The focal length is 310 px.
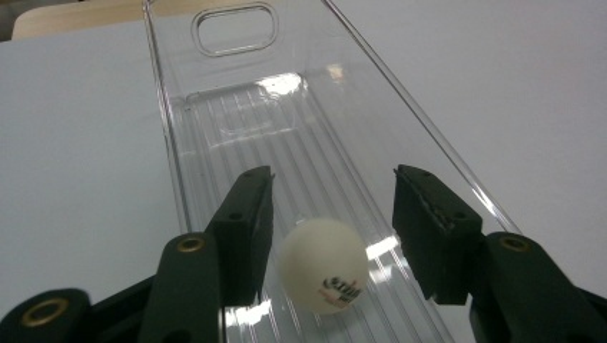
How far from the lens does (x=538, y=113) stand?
0.237m

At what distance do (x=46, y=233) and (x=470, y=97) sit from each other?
29.9 centimetres

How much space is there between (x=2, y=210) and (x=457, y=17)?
1.295ft

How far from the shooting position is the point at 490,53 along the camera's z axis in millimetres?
278

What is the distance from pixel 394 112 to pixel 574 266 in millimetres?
141

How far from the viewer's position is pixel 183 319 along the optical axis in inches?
1.94

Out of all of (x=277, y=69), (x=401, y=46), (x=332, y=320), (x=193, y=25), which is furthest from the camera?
(x=401, y=46)

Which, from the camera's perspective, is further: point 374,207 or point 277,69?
point 277,69

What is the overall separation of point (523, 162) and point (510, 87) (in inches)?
3.08

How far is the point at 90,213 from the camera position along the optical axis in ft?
0.586

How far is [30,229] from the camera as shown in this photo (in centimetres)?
17.2

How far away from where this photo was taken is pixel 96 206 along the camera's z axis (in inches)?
7.13

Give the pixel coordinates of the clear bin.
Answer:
(214,92)

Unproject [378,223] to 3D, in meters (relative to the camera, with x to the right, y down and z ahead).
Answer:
(0.043, 0.030, 0.180)

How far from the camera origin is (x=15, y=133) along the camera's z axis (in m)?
0.210

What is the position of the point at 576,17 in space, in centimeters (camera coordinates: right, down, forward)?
(28.0, -15.9, 31.8)

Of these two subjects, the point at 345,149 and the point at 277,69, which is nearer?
the point at 345,149

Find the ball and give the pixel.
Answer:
[324, 263]

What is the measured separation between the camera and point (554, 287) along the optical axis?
0.054 metres
